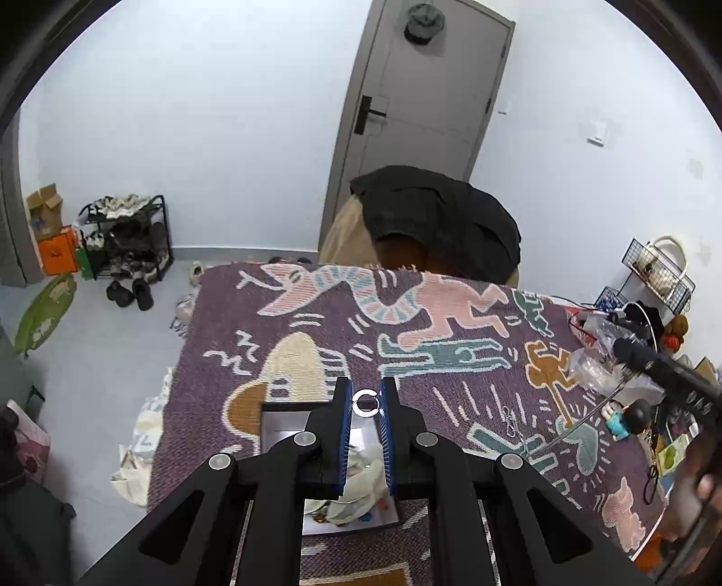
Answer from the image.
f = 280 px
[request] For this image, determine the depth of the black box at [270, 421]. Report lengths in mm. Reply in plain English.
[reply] Maybe 223 mm.
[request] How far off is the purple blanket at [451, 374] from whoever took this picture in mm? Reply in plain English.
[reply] It's roughly 361 mm from the lens.
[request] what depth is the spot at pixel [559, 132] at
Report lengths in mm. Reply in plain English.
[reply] 834 mm from the camera.
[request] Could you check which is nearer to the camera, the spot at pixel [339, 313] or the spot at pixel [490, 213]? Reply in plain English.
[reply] Looks like the spot at pixel [339, 313].
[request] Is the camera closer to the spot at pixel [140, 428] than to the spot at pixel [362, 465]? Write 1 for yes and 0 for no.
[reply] 0
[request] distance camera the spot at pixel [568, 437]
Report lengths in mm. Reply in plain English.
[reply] The spot at pixel [568, 437] sits about 303 mm away.
